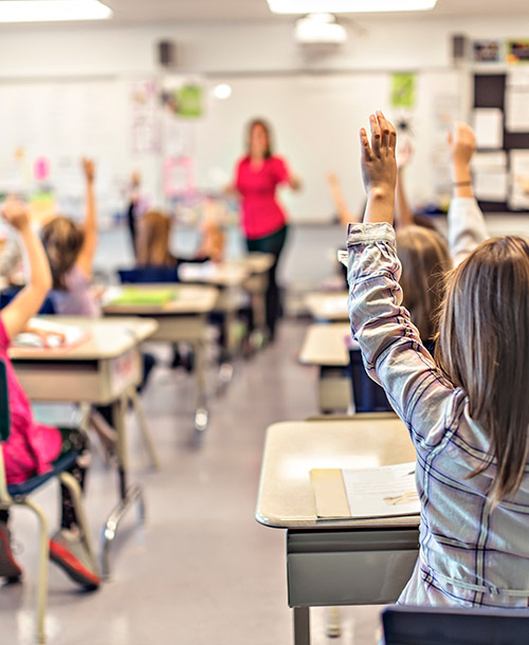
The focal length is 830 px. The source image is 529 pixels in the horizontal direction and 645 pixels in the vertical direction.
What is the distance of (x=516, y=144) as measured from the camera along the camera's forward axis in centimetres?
673

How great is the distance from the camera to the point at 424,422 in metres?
1.12

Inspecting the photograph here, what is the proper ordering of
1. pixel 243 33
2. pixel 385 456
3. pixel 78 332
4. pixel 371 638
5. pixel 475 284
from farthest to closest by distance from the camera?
pixel 243 33
pixel 78 332
pixel 371 638
pixel 385 456
pixel 475 284

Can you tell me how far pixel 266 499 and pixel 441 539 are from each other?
1.33ft

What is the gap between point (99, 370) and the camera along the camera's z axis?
2.65 meters

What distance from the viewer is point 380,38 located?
264 inches

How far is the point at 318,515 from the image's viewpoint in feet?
4.51

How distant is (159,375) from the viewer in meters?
5.32

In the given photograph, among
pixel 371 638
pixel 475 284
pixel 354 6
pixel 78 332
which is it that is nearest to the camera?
pixel 475 284

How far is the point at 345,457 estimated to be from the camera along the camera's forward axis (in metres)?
1.67

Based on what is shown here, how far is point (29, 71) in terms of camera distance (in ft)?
22.9

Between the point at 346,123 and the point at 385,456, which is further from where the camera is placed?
the point at 346,123

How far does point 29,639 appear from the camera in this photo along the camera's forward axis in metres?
2.25

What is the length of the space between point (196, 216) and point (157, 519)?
4255 mm

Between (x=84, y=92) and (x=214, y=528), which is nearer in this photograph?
(x=214, y=528)

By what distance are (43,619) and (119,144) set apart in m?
5.36

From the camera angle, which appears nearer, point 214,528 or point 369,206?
point 369,206

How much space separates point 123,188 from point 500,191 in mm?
3161

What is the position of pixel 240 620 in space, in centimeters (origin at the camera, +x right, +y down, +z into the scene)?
(-7, 83, 230)

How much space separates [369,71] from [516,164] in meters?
1.42

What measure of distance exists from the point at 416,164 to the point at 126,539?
476cm

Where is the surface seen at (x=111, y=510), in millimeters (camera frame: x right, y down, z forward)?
(-580, 712, 3139)

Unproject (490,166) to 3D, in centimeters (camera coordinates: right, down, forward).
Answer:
(184, -127, 676)
